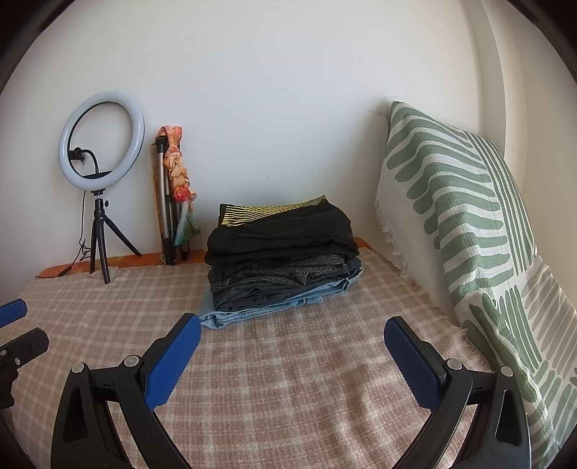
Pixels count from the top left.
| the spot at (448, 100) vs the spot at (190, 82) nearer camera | the spot at (190, 82) |
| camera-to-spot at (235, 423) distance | 19.2 cm |
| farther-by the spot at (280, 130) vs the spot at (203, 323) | 16.3 cm |
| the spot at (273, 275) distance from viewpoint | 33.1 cm |
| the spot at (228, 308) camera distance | 33.0 cm |
